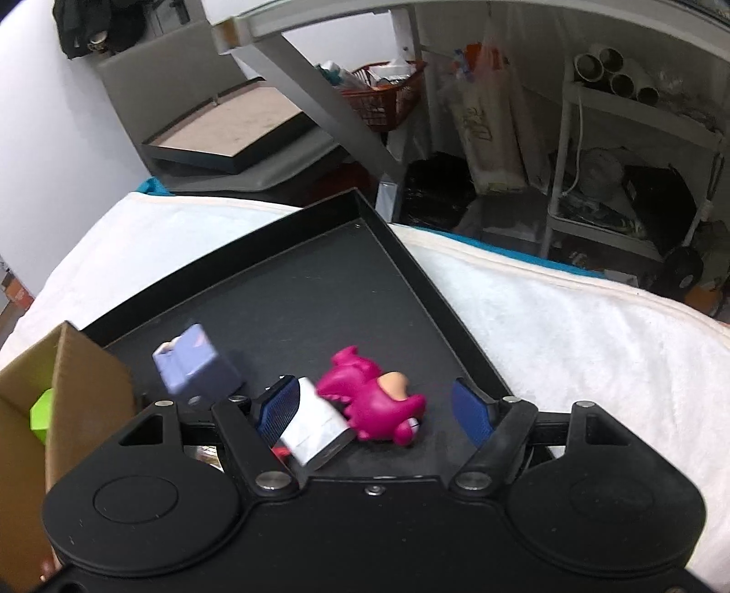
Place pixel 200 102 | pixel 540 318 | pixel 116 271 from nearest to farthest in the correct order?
pixel 540 318 < pixel 116 271 < pixel 200 102

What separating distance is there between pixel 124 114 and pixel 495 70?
0.77 meters

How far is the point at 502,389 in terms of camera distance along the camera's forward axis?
0.544ft

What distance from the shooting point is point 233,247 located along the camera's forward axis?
27.7cm

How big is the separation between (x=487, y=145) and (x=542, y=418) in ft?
1.70

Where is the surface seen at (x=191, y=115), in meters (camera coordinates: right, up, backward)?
(-0.441, 0.444, -0.644)

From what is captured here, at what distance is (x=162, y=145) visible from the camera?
22.87 inches

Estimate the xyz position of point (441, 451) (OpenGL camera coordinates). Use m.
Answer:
(0.037, -0.085, -0.173)

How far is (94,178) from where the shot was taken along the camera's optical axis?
104.7cm

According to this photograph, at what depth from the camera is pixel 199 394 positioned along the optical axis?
0.20 metres

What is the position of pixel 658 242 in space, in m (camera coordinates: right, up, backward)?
(0.480, 0.095, -0.418)

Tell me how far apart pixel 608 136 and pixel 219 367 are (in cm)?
72.6

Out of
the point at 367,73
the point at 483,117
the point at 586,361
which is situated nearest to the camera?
the point at 586,361

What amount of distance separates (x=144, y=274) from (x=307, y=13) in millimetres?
339

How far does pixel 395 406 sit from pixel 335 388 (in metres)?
0.04

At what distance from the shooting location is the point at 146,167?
23.89 inches

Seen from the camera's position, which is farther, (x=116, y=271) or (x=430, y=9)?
(x=430, y=9)

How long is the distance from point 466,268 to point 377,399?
0.406 feet

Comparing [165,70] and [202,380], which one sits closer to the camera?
[202,380]

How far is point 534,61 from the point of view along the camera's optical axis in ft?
1.49

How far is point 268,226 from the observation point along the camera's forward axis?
279 mm

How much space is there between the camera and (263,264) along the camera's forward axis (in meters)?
0.29
